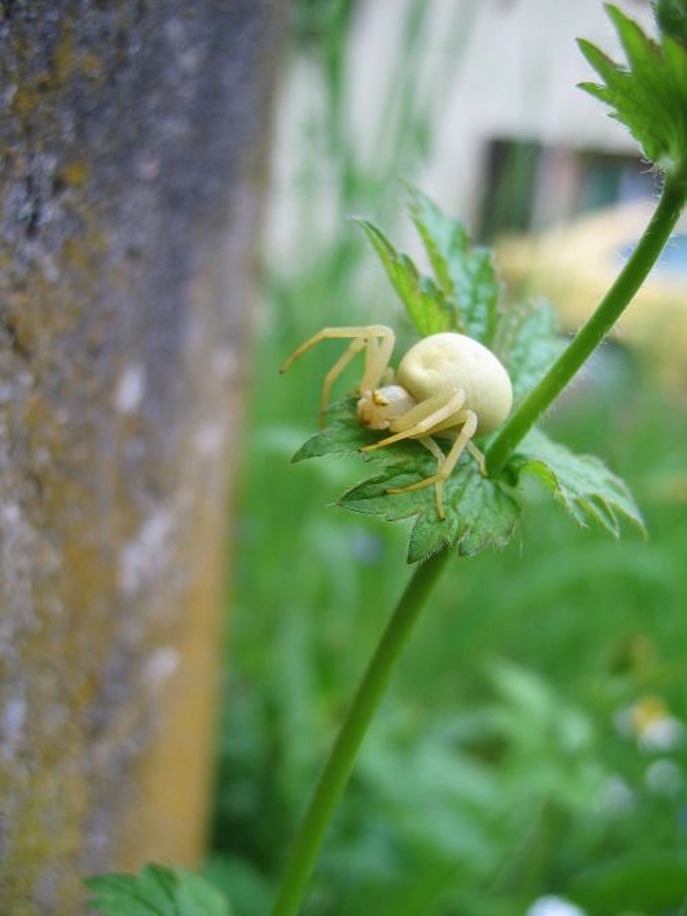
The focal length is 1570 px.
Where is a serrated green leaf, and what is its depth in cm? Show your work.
Location: (412, 465)
Opposite edges: (316, 435), (509, 539)
Apparent size = √((509 − 316)² + (539 − 435)²) = 219 px
Real size ≈ 1.6 cm
Distance = focal length × real size / apparent size = 1570 × 1.6 / 219 = 11.5 cm
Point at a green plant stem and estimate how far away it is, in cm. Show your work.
Location: (355, 735)
Opposite edges: (275, 913), (443, 550)
Apparent size = √((443 − 275)² + (913 − 550)²) = 400 px
Real size ≈ 2.8 cm
Distance = focal length × real size / apparent size = 1570 × 2.8 / 400 = 11.0 cm
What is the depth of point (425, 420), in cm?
11.5
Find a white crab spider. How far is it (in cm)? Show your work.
Location: (423, 394)
Opposite edges: (305, 341), (498, 424)
Apparent size = √((498 − 305)² + (424 − 341)²) = 210 px
Real size ≈ 1.5 cm
Distance = focal length × real size / apparent size = 1570 × 1.5 / 210 = 11.2 cm
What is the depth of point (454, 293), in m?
0.125
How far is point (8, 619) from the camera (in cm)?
13.2
